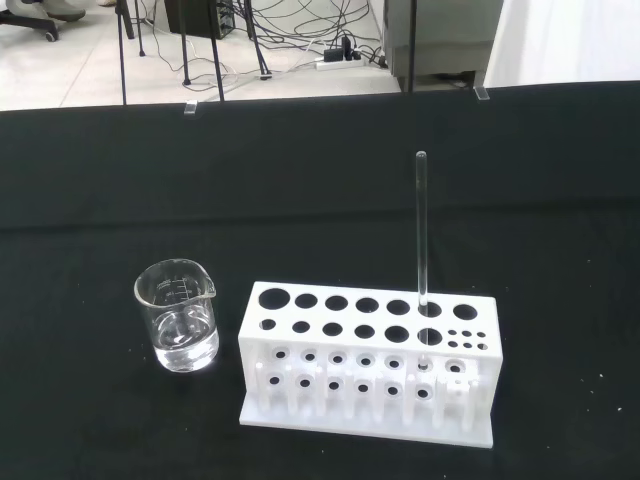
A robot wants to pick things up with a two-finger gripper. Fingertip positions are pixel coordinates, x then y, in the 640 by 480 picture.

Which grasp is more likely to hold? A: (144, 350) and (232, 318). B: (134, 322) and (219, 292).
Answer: B

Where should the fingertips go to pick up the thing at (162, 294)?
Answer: [[129, 316], [222, 290]]

